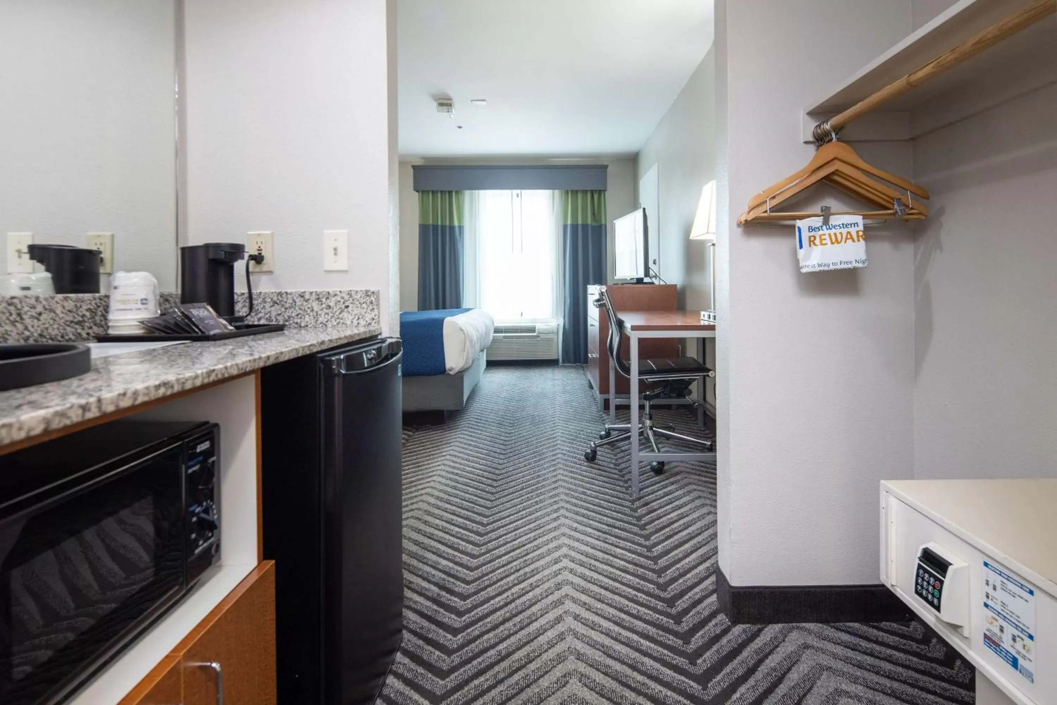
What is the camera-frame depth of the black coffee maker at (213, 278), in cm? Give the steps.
Edge pixels: (230, 243), (230, 323)
Real size across the view ≈ 20.2 cm
Apparent size = 323 - 243 = 80 px
Focal length ≈ 510 px
Distance = focal length * real size / apparent size = 510 * 20.2 / 80 = 128.8 cm
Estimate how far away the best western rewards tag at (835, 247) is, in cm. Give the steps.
Edge pixels: (796, 244), (865, 244)
Real size across the view ≈ 16.8 cm
Apparent size = 865 - 796 = 69 px
Distance = focal length * real size / apparent size = 510 * 16.8 / 69 = 124.2 cm
